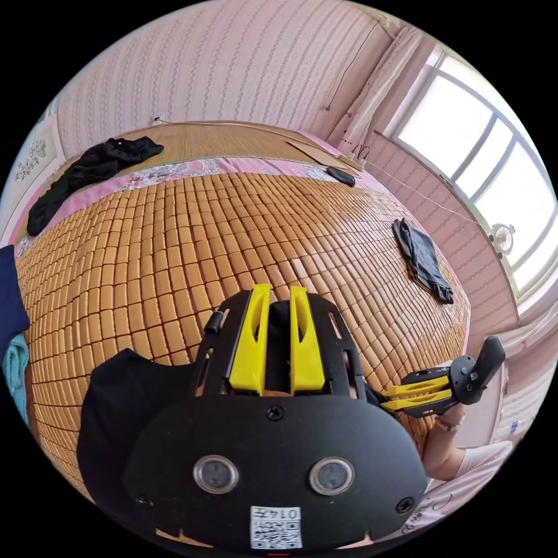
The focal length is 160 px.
Estimate how far from the lens the point at (314, 384) is. Roughly is fine. Tell me briefly. Answer: Approximately 6 cm.
Taking depth into account, what's the distance between the point at (192, 325) and the point at (156, 256)? Roughly is fine. Tell me briefly. Answer: Estimated: 14 cm.
For this image, determine the depth of the point at (192, 325). Roughly is fine. Tell me briefly. Answer: Somewhere near 20 cm.
Is the camera more than 40 cm away from the point at (156, 256)? Answer: no
What depth does the camera see the point at (368, 352) at? Roughly is fine. Answer in a sentence. Answer: It's roughly 26 cm from the lens.
